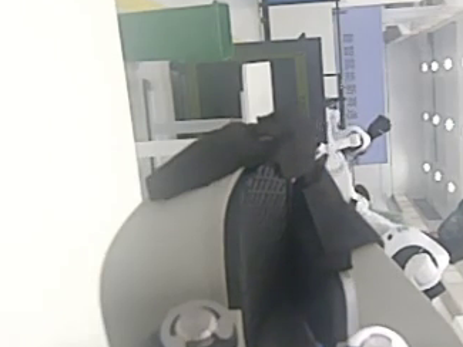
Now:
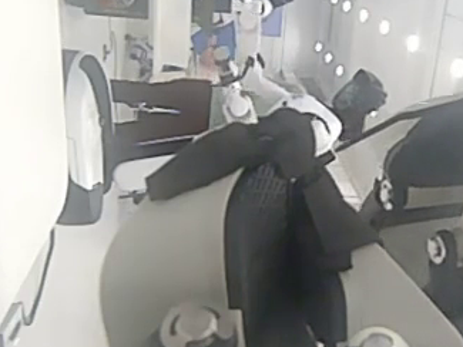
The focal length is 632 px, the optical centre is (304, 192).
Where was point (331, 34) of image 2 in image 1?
[437, 154]
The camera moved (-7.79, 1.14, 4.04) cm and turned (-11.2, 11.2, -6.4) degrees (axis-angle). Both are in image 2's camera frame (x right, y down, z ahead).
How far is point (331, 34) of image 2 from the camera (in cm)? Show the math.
Same point in image 1: (437, 154)
Lens distortion: small
Corrected for the turn = (437, 154) rotated by (11.2, -11.2, 6.4) degrees = (324, 38)
Disparity in x = 324 − 331 = -7 px, too small to triangulate
Estimated depth ≈ 672.6 cm
